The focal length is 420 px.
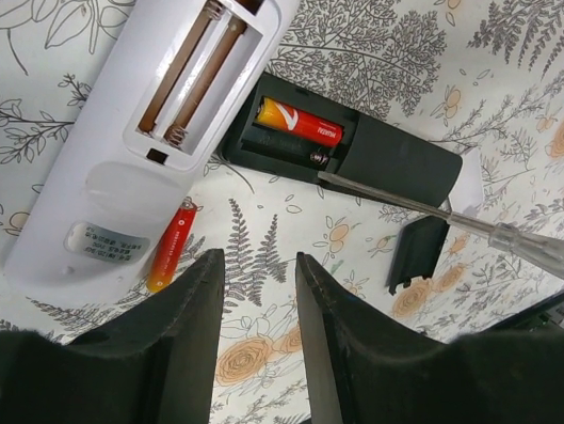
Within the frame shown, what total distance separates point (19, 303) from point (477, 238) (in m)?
0.309

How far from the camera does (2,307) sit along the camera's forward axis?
0.154 m

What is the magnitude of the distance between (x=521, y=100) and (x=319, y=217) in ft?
0.501

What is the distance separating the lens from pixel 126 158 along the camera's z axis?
0.420 feet

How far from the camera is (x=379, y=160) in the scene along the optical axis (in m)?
0.201

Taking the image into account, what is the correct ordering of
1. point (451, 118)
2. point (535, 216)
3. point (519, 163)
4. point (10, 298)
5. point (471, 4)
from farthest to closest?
point (535, 216) > point (519, 163) > point (451, 118) > point (471, 4) > point (10, 298)

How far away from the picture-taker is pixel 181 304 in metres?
0.092

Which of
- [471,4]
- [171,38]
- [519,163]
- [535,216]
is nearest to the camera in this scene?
[171,38]

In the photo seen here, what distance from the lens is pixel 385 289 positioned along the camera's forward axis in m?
0.300

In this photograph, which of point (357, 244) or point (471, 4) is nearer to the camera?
point (471, 4)

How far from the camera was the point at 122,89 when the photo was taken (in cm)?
12.0

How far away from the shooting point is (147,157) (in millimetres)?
133

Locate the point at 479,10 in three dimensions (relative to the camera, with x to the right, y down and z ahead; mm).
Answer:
(94, -96, 202)

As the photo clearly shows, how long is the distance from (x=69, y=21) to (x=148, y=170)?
48mm

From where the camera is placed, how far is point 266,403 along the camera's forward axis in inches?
11.75

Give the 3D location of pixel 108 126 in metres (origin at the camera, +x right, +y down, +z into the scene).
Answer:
(-0.052, -0.025, 0.122)

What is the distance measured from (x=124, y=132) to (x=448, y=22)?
0.157 meters

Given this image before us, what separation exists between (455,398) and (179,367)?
0.048 metres

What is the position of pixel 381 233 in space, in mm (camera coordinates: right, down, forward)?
(61, 13, 259)

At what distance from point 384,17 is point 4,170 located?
15.6cm

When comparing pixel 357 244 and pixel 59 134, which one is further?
pixel 357 244

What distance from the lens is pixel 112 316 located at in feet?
0.604

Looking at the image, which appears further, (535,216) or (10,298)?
(535,216)
